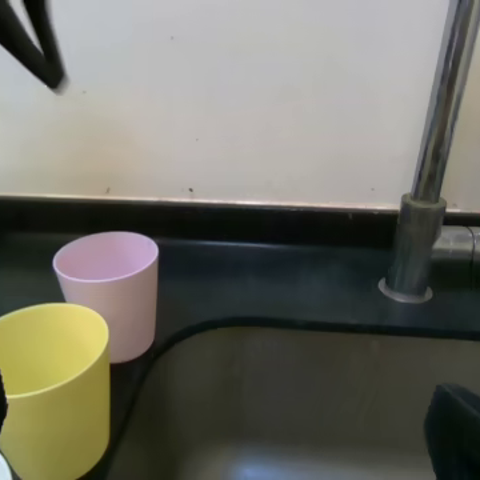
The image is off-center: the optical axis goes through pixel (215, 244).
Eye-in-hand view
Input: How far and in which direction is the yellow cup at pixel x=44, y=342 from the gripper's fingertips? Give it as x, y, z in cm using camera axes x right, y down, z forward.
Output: (-10.4, 2.5, 16.7)
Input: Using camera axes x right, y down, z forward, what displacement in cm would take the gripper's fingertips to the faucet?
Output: (18.2, -3.7, 27.4)
